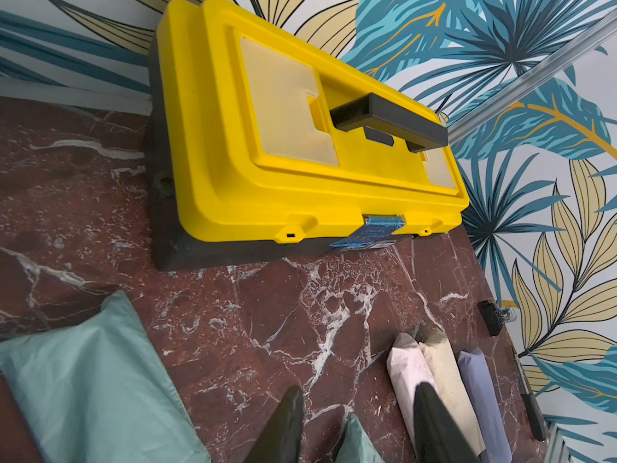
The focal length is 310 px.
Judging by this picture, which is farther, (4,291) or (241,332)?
(241,332)

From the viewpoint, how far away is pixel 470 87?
627 mm

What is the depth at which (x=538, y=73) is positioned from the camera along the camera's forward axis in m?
0.625

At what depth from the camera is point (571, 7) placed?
1.546ft

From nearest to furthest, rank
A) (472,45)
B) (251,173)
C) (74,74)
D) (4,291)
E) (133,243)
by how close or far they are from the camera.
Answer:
(251,173), (4,291), (133,243), (74,74), (472,45)

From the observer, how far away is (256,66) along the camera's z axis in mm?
235

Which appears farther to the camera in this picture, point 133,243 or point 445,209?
point 445,209

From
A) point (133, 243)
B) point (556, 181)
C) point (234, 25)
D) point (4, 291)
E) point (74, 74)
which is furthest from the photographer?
point (556, 181)

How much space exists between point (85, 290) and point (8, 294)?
43 millimetres

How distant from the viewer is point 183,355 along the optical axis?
1.023 feet

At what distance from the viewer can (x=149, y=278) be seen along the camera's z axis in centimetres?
31.8

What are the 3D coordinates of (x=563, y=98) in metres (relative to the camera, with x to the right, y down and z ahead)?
(0.580, -0.283, 0.605)

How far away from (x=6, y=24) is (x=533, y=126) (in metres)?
0.867

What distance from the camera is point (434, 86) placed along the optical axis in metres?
0.582

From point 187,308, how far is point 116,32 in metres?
0.251

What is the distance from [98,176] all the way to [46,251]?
0.075 metres

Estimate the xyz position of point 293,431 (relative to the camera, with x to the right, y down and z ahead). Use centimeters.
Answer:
(-0.3, 4.7, 8.0)

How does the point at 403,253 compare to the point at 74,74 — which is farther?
the point at 403,253

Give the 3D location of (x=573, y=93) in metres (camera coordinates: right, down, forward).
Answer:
(0.592, -0.289, 0.591)

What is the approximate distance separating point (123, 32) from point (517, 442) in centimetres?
86.3

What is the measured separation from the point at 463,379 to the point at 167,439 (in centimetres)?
47.0

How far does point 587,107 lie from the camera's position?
57.3 cm

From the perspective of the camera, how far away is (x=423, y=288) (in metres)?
0.564
